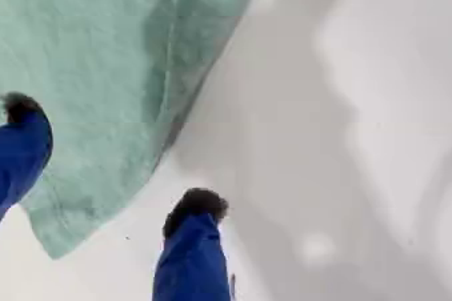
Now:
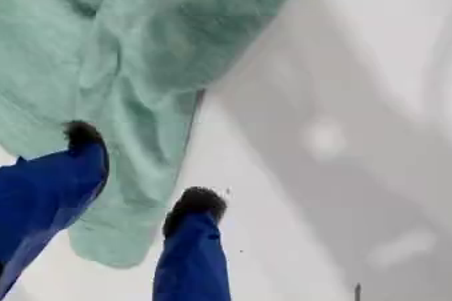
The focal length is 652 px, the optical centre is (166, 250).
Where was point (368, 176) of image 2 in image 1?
[243, 166]
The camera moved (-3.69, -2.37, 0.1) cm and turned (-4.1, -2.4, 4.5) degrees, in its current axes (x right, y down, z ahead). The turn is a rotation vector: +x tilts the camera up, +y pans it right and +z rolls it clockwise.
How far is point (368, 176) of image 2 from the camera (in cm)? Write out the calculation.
In image 1: (243, 166)
Lens distortion: small
Corrected for the turn = (243, 166) rotated by (4.1, 2.4, -4.5) degrees = (263, 110)
Parallax in x = 263 - 368 = -105 px
Pixels from centre = 263 - 166 = 97 px
Depth = (focal length × move right - pixels from centre × move ahead) / parallax = (652 × (-3.69) - 97 × 0.1) / (-105) = (-2405.88 - 9.7) / (-105) = -2415.58 / (-105) = 23.0 cm
